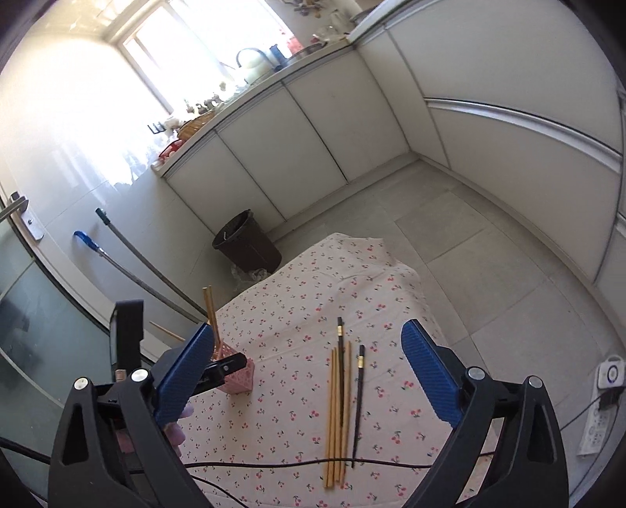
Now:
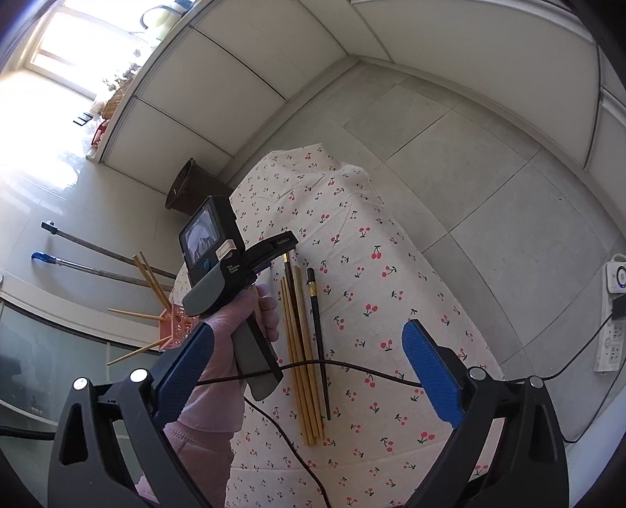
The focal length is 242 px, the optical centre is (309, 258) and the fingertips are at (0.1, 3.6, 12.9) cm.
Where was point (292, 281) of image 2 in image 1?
[343, 352]
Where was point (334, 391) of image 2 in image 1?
[362, 445]
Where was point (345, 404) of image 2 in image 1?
[370, 456]
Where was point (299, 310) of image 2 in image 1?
[345, 376]
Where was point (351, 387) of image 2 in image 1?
[378, 442]
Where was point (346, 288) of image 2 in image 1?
[390, 366]
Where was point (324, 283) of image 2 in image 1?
[372, 359]
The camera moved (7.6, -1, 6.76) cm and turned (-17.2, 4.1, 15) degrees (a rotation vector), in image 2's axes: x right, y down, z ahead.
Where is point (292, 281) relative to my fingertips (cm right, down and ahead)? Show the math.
In image 1: (343, 352)
Lens distortion: too large to triangulate
Depth ≈ 34.2 cm
Right of the camera = (x - centre x) * depth / focal length = (292 - 309) * 34.2 / 242 = -2.4 cm
Down from the camera = (y - centre y) * depth / focal length = (281 - 258) * 34.2 / 242 = 3.3 cm
From the fingertips = (right, down, depth) - fingertips = (-2.4, 3.3, 34.2) - (0.1, 3.6, 12.9) = (-2.5, -0.3, 21.3) cm
Between the fingers? no
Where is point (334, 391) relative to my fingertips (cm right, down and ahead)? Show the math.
In image 1: (362, 445)
Lens distortion: too large to triangulate
Depth ≈ 24.7 cm
Right of the camera ≈ 2.9 cm
Down from the camera ≈ 15.4 cm
From the fingertips = (right, down, depth) - fingertips = (2.9, 15.4, 24.7) - (0.1, 3.6, 12.9) = (2.8, 11.8, 11.8) cm
Between the fingers? no
